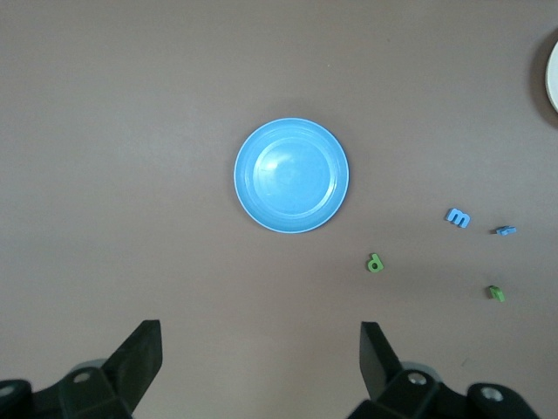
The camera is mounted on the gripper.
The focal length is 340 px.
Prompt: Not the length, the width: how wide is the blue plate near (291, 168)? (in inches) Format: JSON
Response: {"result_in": 7.8}

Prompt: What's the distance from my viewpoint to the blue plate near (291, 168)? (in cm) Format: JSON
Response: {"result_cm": 60.5}

